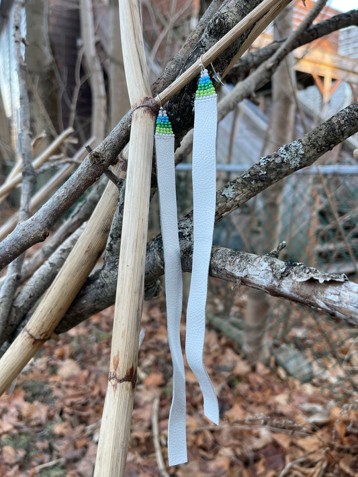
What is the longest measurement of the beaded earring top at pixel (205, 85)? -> around 1.6 centimetres
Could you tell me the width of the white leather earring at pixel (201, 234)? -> Somewhere near 1.1 centimetres.
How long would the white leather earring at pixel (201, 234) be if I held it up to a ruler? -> About 19.9 centimetres, I think.
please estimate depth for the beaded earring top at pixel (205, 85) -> It's roughly 25.5 centimetres from the lens.
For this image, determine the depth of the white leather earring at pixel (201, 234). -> Roughly 25.7 centimetres.
